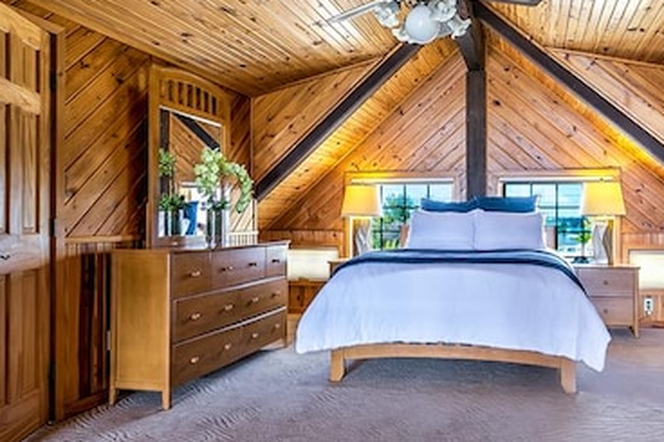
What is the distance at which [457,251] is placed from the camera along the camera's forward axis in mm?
4220

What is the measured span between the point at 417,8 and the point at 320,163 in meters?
3.12

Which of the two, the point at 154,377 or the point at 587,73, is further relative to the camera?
the point at 587,73

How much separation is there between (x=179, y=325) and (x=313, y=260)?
273cm

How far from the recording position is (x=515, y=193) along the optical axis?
5.45 metres

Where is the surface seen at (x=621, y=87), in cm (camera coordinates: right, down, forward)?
(232, -107, 396)

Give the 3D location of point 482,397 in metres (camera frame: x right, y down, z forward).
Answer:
(0.91, 1.06, 3.17)

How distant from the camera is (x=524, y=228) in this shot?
4.43 m

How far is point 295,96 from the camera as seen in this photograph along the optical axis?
16.5 feet

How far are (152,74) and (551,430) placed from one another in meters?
3.28

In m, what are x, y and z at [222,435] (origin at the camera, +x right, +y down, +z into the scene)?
(-0.51, 1.06, 2.85)

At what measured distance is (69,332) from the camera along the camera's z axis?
337 cm

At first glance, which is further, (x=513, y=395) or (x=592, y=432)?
(x=513, y=395)

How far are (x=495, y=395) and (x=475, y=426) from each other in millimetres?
522

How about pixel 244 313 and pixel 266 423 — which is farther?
pixel 244 313

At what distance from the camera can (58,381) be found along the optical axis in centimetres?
324

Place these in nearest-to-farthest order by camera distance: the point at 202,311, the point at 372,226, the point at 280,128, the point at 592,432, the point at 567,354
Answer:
the point at 592,432, the point at 567,354, the point at 202,311, the point at 280,128, the point at 372,226

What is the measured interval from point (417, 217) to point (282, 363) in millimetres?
1678

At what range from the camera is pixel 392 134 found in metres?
5.79

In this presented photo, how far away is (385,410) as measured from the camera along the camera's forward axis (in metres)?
3.07

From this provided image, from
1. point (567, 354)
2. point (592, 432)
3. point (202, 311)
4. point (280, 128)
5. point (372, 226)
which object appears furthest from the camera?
point (372, 226)

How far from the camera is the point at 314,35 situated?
4.04 meters

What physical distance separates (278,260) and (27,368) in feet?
6.42
